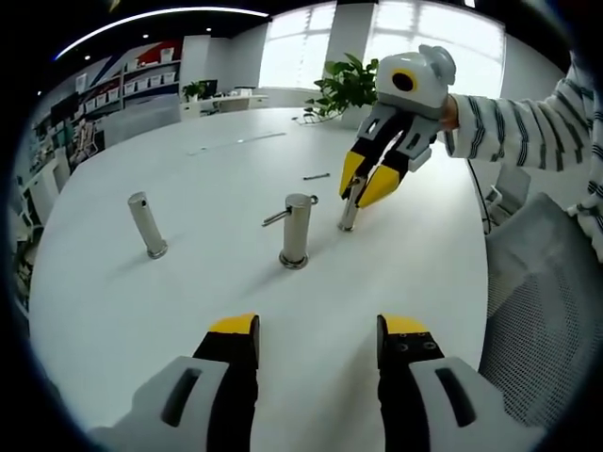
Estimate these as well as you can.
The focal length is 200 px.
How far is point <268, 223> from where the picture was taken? 5.1 inches.
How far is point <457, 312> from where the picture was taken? 6.1 inches.
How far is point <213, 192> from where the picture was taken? 9.9 inches.
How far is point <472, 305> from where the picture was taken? 6.3 inches.
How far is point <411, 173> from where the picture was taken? 17.5 inches.
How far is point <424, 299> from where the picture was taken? 6.5 inches.
